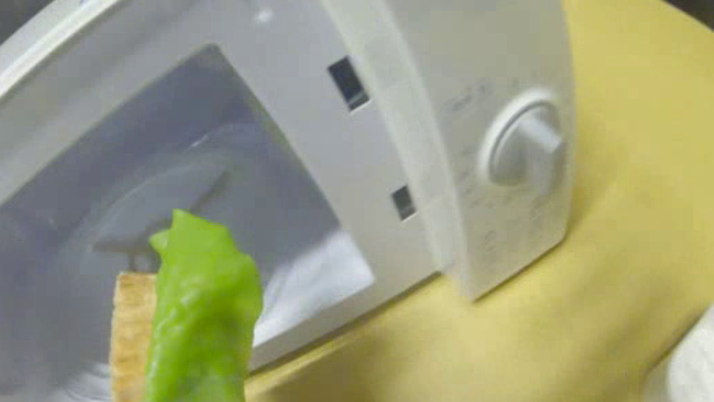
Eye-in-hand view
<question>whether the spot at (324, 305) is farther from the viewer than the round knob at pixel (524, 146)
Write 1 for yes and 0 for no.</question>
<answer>1</answer>
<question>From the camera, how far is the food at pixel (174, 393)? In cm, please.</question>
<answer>8.7 centimeters</answer>
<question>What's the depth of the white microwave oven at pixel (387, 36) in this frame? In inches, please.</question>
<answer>4.8 inches</answer>
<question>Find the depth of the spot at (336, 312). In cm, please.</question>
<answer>26.4 centimeters</answer>
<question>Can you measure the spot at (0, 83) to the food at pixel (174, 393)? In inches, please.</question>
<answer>4.5 inches</answer>
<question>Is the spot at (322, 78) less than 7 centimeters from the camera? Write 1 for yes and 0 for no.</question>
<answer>0</answer>
